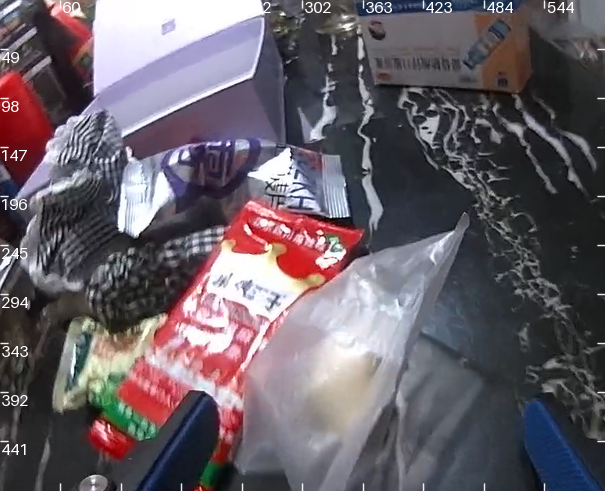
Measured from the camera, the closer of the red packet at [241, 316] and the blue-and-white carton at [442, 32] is the red packet.
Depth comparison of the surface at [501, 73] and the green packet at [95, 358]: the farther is the surface at [501, 73].
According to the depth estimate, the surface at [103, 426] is 5.8 inches from the camera.
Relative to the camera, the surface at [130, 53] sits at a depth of 17.7 inches.
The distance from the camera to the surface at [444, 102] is 10.6 inches.
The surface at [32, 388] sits 8.4 inches from the camera.
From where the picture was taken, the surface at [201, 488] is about 5.2 inches away.
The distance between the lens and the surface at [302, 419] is 4.1 inches.
